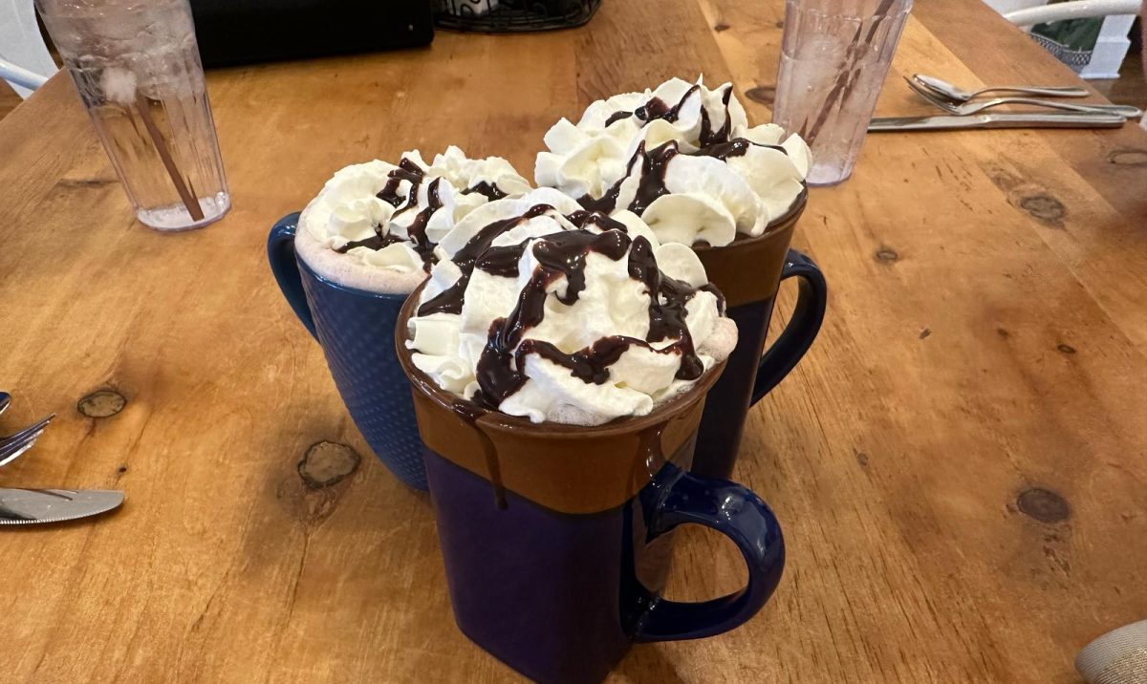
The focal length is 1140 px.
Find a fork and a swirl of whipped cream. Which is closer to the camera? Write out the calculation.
Fork: at (1019, 99), depth ≈ 79.5 cm
Swirl of whipped cream: at (564, 314), depth ≈ 38.5 cm
Compare the depths: 38.5 < 79.5
Closer: swirl of whipped cream
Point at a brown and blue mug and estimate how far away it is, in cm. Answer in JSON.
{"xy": [751, 317], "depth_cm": 45.9}
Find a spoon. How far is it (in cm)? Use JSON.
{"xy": [969, 94], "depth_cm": 79.5}
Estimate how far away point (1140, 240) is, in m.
0.655
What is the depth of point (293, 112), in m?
0.816
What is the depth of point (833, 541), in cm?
49.0
